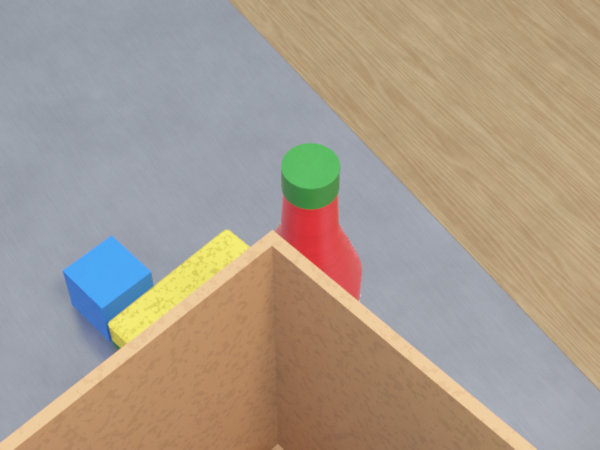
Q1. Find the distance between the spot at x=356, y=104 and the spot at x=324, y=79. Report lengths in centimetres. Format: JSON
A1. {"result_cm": 8.5}

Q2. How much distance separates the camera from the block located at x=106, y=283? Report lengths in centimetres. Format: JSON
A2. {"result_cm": 79.4}

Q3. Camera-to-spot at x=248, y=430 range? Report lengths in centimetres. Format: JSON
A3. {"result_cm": 71.8}

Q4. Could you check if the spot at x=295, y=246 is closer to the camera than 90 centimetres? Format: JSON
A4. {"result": true}

